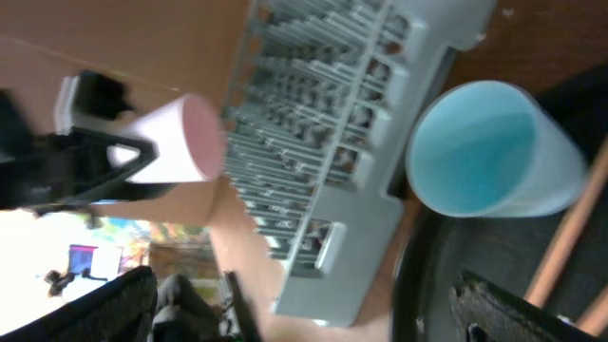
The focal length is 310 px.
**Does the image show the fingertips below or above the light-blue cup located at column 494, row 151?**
below

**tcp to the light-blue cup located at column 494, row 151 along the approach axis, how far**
~14.2 cm

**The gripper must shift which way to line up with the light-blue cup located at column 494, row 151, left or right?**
right

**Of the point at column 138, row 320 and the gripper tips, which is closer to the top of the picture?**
the gripper tips

